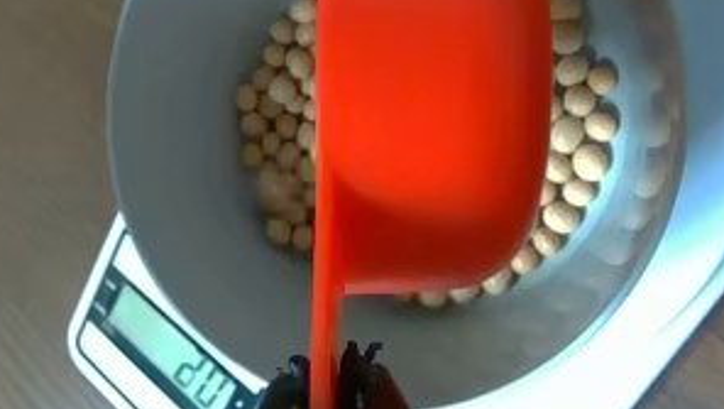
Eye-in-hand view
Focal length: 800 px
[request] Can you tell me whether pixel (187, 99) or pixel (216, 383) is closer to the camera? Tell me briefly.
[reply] Pretty sure it's pixel (187, 99).
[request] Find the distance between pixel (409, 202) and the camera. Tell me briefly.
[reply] Its depth is about 0.094 m.
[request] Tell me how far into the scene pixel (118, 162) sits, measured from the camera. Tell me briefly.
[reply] Somewhere near 0.175 m.
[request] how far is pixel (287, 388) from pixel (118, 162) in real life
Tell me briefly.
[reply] The distance is about 0.102 m.
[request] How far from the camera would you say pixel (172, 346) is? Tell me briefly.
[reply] 0.254 m.
